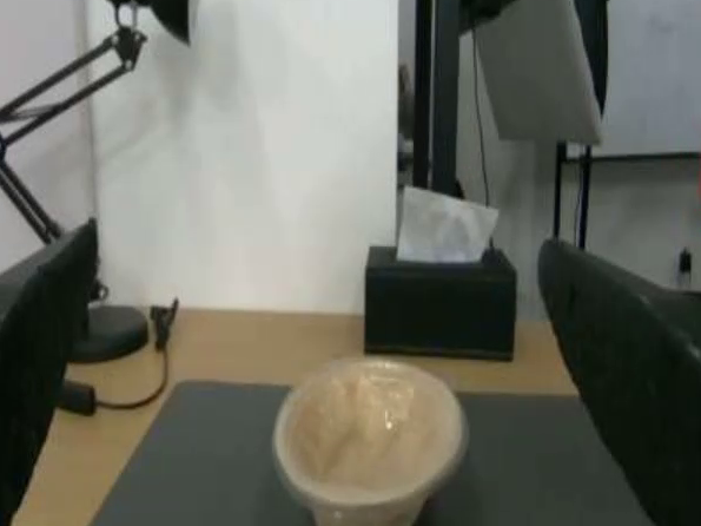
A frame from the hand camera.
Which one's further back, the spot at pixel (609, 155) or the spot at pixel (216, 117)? The spot at pixel (609, 155).
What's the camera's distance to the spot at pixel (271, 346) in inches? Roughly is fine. 33 inches.
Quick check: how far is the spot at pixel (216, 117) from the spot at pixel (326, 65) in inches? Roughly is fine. 8 inches.
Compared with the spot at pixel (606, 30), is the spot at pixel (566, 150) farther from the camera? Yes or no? Yes.
